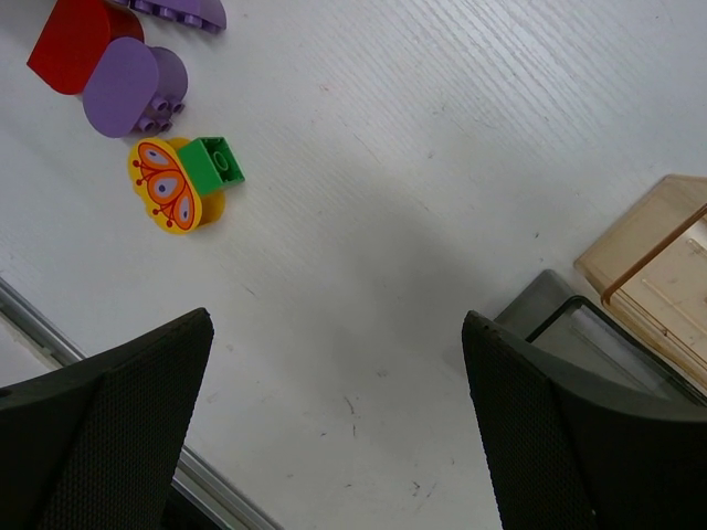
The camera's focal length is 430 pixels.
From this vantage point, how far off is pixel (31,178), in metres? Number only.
0.327
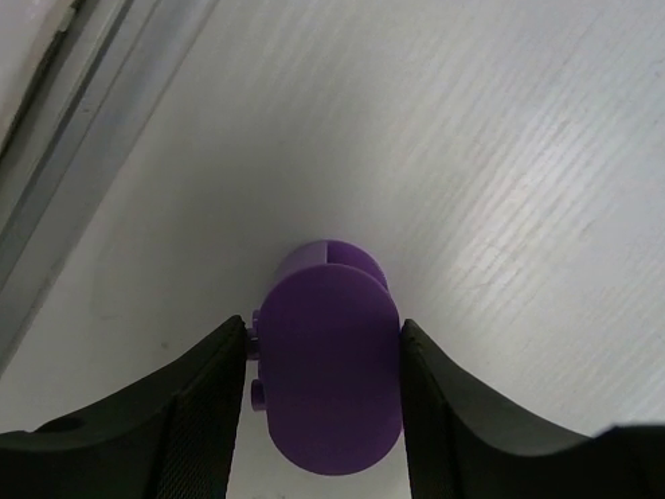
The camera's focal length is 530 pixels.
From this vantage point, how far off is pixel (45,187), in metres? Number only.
0.164
